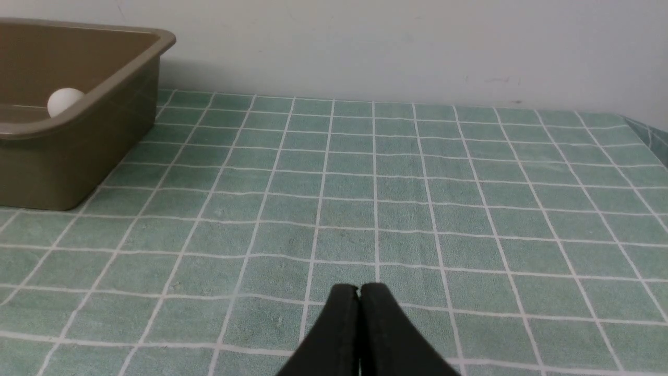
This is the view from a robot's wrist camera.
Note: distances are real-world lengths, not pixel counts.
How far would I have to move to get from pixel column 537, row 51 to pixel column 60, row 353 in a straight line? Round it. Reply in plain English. Straight line: 23 inches.
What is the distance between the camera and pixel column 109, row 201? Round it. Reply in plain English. 16 inches.
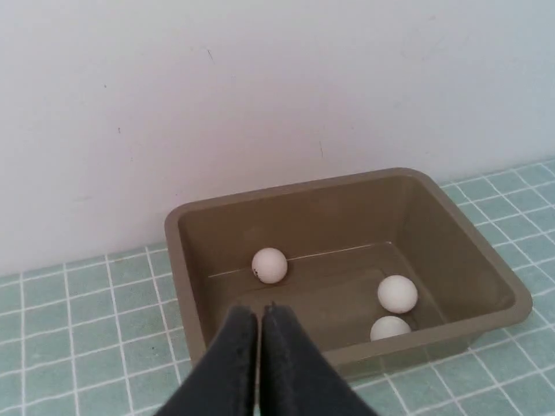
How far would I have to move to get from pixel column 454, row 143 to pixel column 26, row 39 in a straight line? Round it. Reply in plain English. Straight line: 21 inches.
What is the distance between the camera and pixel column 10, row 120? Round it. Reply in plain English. 18 inches.
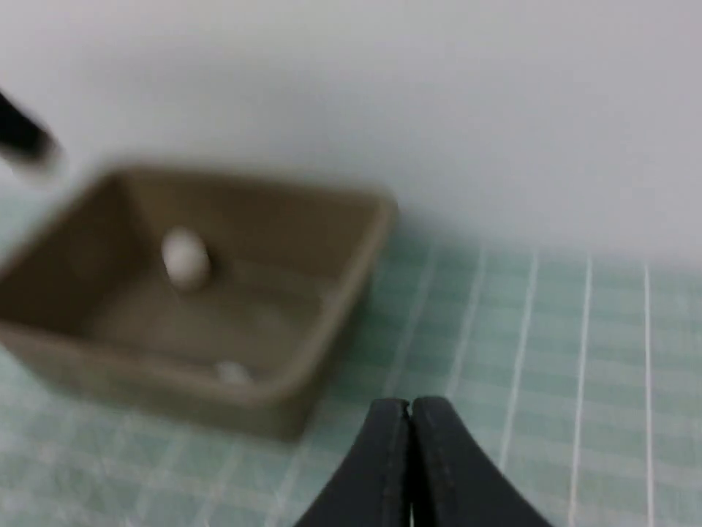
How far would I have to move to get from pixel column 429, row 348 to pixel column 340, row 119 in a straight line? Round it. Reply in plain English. Straight line: 9 inches.
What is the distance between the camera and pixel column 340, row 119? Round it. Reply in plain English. 24 inches.
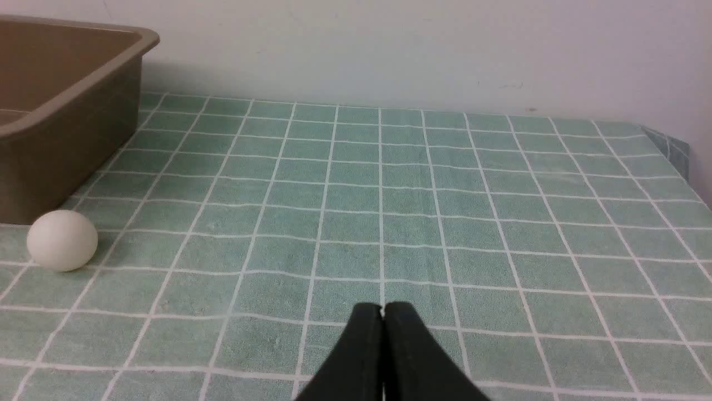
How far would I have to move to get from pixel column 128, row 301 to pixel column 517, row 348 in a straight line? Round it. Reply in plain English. Straight line: 10 inches.
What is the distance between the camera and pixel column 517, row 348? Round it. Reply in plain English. 13 inches.
